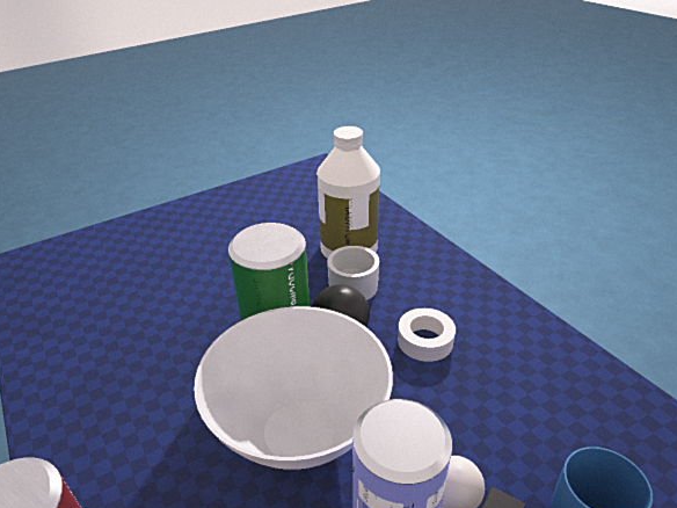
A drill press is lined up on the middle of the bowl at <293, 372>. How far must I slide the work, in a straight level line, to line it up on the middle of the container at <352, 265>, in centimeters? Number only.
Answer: 20
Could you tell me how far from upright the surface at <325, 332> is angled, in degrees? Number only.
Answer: 24
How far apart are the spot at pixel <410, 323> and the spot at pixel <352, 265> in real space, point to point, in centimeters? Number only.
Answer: 11
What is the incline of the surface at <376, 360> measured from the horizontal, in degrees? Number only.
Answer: 70
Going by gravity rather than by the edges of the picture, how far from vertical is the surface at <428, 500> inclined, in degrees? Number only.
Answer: 0
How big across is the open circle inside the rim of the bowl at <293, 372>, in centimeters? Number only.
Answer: 14
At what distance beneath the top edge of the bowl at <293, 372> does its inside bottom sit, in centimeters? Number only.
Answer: 7
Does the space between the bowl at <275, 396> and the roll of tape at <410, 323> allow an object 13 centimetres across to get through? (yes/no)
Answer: no
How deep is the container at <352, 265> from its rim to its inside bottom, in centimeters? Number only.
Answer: 3
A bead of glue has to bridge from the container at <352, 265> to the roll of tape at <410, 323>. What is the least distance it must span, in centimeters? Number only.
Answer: 5
